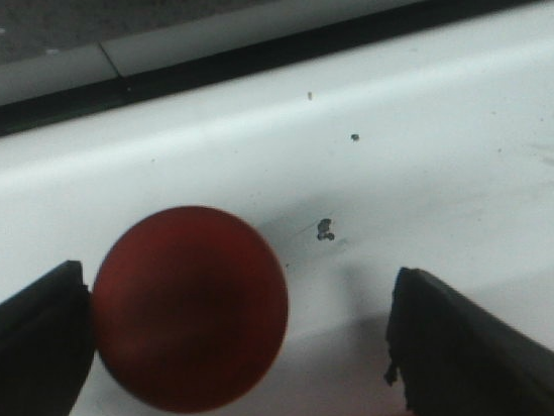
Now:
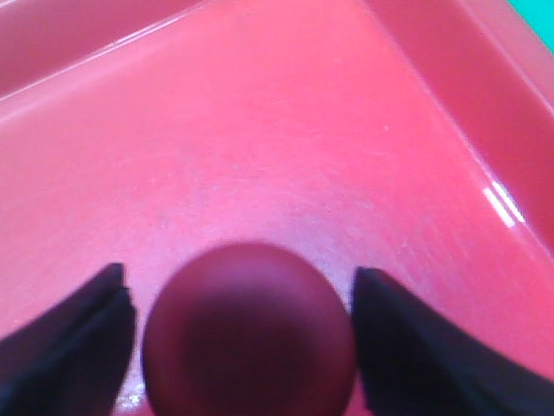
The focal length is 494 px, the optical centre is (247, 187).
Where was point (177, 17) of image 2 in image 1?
out of view
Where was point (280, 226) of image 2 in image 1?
out of view
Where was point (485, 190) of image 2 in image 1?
out of view
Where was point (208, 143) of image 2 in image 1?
out of view
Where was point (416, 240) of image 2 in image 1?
out of view
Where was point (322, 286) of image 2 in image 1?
on the gripper
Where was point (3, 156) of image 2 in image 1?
out of view
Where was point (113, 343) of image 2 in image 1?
on the gripper
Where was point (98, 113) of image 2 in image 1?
out of view
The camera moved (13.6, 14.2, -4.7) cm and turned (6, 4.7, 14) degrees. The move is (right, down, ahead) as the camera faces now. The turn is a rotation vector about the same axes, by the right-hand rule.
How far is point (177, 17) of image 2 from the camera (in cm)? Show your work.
In image 1: out of view, so can't triangulate
Depth by eye ≈ 19.8 cm
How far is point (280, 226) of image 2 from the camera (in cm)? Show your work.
In image 1: out of view, so can't triangulate
Depth by eye ≈ 16.9 cm
